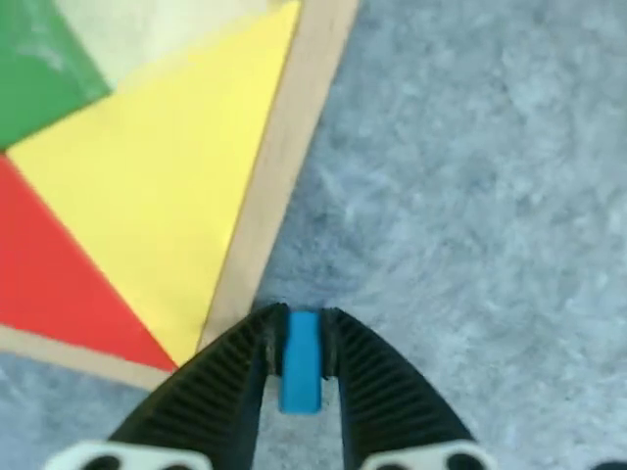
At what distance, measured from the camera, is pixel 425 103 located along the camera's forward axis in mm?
96

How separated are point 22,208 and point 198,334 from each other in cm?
5.0

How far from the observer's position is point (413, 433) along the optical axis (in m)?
0.082

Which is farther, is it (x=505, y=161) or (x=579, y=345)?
(x=579, y=345)

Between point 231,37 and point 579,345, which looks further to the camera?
point 579,345

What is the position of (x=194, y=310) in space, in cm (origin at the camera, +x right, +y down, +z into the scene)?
(-3.3, 1.9, 11.2)

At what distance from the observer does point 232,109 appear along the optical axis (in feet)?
0.294

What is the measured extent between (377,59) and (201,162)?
43 millimetres

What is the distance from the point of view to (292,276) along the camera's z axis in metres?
0.116

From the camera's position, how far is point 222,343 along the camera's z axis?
0.103 m

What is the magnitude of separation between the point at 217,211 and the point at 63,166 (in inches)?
1.36

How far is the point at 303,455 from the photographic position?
146 mm

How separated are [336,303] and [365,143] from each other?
0.044 meters

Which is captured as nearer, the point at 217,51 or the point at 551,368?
the point at 217,51

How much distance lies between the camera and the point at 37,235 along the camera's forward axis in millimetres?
105

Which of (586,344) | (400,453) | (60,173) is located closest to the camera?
(400,453)

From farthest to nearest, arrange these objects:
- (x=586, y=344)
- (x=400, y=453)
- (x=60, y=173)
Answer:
(x=586, y=344), (x=60, y=173), (x=400, y=453)

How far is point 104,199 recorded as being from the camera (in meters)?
0.100

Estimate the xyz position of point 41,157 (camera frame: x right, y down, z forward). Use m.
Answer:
(-0.062, -0.017, 0.096)

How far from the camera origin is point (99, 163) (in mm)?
96

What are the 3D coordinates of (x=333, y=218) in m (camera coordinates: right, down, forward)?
(0.002, -0.004, 0.108)

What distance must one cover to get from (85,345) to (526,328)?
11.8cm

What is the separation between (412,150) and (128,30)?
6.4cm
